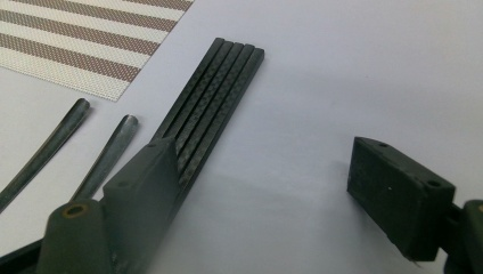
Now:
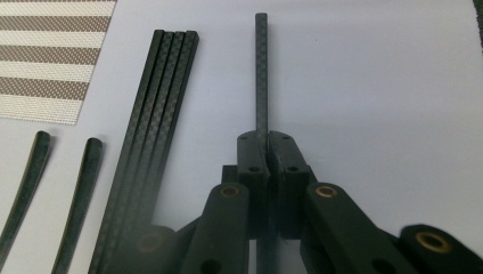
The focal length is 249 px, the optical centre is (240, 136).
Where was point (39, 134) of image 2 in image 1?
[80, 100]
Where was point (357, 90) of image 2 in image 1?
[402, 128]
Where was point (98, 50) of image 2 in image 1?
[158, 45]
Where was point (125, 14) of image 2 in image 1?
[191, 22]
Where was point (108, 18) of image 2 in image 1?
[174, 22]
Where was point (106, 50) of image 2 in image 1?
[165, 46]
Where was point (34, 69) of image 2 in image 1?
[94, 47]
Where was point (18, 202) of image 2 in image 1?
[35, 160]
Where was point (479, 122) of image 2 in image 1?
out of view
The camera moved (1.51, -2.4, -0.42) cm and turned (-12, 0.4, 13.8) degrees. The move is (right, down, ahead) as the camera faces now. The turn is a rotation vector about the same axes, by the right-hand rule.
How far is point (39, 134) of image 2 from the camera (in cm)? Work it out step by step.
Same point in image 1: (80, 100)
Lens distortion: small
Without the rotation = (80, 100) rotated by (12, -0.4, -13.8) degrees = (61, 87)
Parallax in y = 87 - 134 = -47 px
Pixels from centre = 87 - 136 = -49 px
Depth = (focal length * move down - pixels from centre * move ahead) / parallax = (249 * (-2.4) - (-49) * (-0.42)) / (-47) = (-597.6 - 20.58) / (-47) = -618.18 / (-47) = 13.2 cm
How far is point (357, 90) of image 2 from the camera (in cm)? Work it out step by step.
Same point in image 1: (402, 128)
Lens distortion: small
Without the rotation = (402, 128) rotated by (12, -0.4, -13.8) degrees = (394, 35)
Parallax in y = 35 - 90 = -55 px
Pixels from centre = 35 - 136 = -101 px
Depth = (focal length * move down - pixels from centre * move ahead) / parallax = (249 * (-2.4) - (-101) * (-0.42)) / (-55) = (-597.6 - 42.42) / (-55) = -640.02 / (-55) = 11.6 cm
